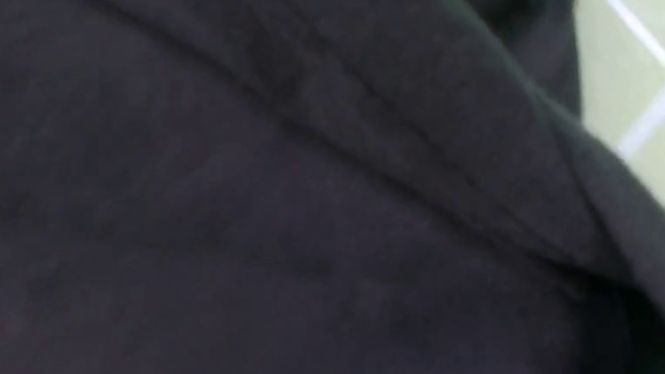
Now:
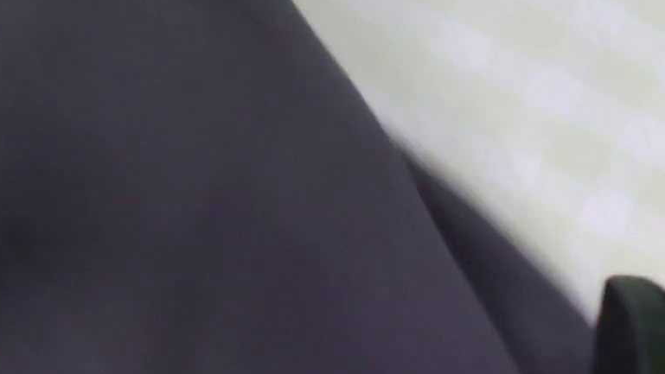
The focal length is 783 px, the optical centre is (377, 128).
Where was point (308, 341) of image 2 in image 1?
out of view
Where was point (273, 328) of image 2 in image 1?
out of view
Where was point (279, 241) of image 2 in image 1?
out of view
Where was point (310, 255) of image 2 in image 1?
out of view
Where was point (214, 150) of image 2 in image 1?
out of view
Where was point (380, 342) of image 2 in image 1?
out of view
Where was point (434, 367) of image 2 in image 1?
out of view
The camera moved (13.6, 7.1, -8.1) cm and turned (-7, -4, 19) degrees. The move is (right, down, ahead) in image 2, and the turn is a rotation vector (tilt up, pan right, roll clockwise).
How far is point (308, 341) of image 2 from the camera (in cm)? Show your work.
Match in image 1: out of view, so can't triangulate
Depth by eye ~ 27.6 cm
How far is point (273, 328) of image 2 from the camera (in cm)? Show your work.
Match in image 1: out of view, so can't triangulate
Depth by eye ~ 27.3 cm
